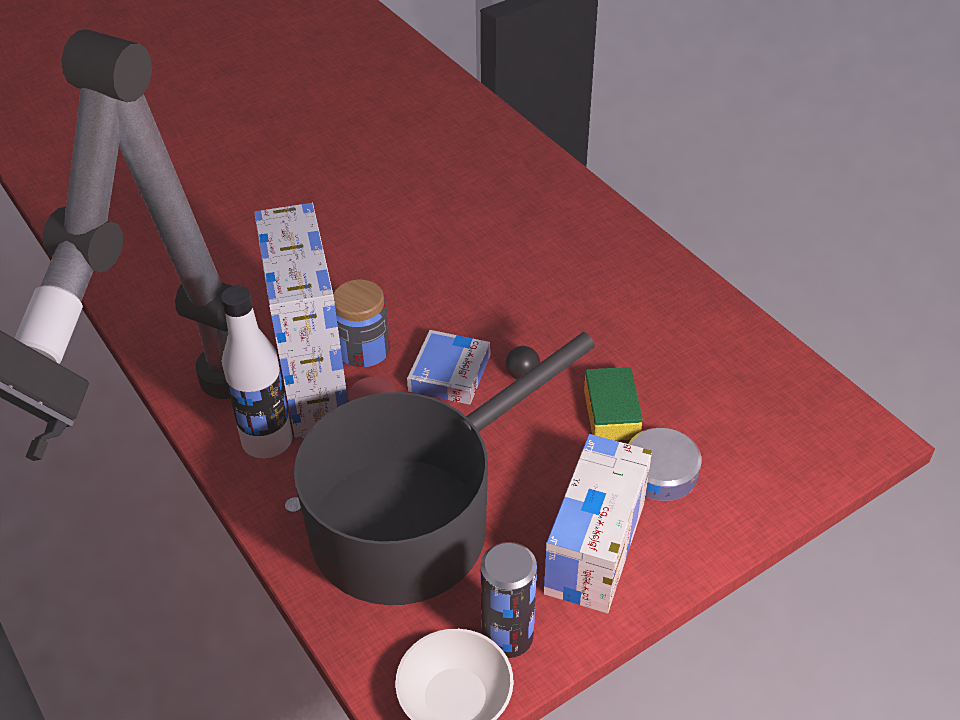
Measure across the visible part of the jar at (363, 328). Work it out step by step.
Physical size ~ 10.7 cm
Edge pixels: (357, 280), (368, 366)
Size in the image = sqrt((368 - 357)**2 + (366 - 280)**2) = 87 px
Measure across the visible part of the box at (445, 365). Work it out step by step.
Physical size ~ 8.4 cm
Edge pixels: (416, 359), (482, 374)
Size in the image = sqrt((482 - 416)**2 + (374 - 359)**2) = 68 px
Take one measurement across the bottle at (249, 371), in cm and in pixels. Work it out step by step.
Physical size ~ 5.8 cm
Edge pixels: (225, 377), (278, 366)
Size in the image = sqrt((278 - 225)**2 + (377 - 366)**2) = 54 px
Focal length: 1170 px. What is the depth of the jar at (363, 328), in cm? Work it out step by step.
Distance from the camera = focal length * physical size / size in the image = 1170 * 10.7 / 87 = 143.9 cm
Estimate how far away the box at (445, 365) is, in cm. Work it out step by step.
Distance from the camera = focal length * physical size / size in the image = 1170 * 8.4 / 68 = 144.5 cm
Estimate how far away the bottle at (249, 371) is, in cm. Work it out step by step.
Distance from the camera = focal length * physical size / size in the image = 1170 * 5.8 / 54 = 125.7 cm
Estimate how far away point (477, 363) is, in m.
1.430
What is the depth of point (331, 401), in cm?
134.8
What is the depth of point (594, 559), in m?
1.154
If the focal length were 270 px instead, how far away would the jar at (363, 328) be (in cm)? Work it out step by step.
Distance from the camera = focal length * physical size / size in the image = 270 * 10.7 / 87 = 33.2 cm
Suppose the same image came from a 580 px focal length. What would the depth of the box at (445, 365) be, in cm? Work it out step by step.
Distance from the camera = focal length * physical size / size in the image = 580 * 8.4 / 68 = 71.6 cm
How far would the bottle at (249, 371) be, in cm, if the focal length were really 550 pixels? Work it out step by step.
Distance from the camera = focal length * physical size / size in the image = 550 * 5.8 / 54 = 59.1 cm
